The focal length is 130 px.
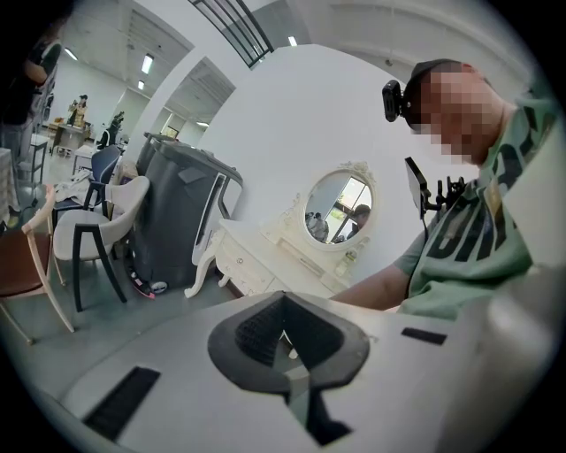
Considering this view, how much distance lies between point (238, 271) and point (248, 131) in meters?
1.484

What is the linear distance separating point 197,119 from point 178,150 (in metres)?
5.996

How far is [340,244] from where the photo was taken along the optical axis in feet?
2.894

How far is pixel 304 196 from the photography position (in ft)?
3.310

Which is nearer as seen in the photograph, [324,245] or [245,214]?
[324,245]

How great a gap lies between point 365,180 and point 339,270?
0.655m

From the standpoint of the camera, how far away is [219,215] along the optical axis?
0.972 meters

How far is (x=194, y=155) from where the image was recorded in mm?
633

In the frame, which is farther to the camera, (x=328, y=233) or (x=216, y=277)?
(x=216, y=277)

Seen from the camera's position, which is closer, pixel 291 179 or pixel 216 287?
pixel 291 179

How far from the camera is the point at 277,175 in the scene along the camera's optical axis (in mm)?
1128

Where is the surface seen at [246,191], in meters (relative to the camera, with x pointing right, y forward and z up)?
(-0.350, 1.262, 0.330)

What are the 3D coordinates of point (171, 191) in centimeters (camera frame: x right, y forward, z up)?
(-61.5, 60.5, 18.7)

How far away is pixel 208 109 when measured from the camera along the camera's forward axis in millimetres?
3229

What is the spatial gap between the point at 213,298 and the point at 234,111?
92.52 inches

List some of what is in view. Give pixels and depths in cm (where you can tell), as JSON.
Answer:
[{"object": "dark grey bin", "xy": [181, 213], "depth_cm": 71.4}, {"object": "chair", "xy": [98, 226]}]

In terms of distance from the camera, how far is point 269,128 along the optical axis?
1210 millimetres

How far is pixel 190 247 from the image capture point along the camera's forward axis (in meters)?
0.885
